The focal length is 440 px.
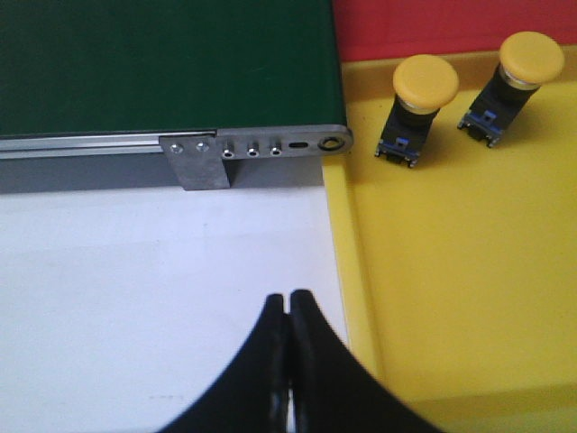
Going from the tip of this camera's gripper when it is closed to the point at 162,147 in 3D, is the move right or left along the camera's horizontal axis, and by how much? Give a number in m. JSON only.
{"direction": "left", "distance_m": 0.076}

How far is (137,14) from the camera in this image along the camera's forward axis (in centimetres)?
28.9

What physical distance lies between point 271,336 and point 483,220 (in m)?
0.259

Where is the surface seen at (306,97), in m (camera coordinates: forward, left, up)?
(0.265, -0.012, 0.064)

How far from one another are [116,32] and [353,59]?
16.3 centimetres

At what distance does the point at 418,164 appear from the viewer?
12.79 inches

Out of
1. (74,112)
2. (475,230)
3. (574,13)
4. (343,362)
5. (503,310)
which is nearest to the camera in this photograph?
(343,362)

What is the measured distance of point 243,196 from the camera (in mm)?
319

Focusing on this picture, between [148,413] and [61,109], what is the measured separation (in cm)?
18.5

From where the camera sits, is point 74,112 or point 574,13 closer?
point 74,112

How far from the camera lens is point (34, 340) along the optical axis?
28.0 centimetres

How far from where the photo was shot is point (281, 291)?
0.291m

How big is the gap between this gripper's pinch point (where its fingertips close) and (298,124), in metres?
0.161

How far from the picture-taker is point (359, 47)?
0.331 m

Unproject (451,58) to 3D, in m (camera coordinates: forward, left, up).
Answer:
(0.326, -0.121, 0.108)

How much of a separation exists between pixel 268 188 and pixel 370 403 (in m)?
0.259

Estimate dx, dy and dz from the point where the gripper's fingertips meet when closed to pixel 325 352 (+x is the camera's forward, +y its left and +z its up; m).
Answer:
(-0.034, -0.005, 0.005)

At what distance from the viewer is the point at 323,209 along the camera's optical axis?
12.35 inches

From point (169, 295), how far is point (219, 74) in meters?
0.144

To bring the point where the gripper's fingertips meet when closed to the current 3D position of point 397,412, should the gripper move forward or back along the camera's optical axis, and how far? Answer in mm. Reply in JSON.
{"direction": "back", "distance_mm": 52}

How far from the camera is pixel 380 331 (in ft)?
0.914

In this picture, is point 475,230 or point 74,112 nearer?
point 74,112

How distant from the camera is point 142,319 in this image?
11.20 inches

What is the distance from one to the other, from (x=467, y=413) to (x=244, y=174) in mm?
206

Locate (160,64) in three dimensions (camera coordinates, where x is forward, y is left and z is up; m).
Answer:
(0.275, 0.077, 0.087)

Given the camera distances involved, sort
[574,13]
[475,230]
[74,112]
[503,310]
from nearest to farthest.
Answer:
[74,112]
[503,310]
[475,230]
[574,13]
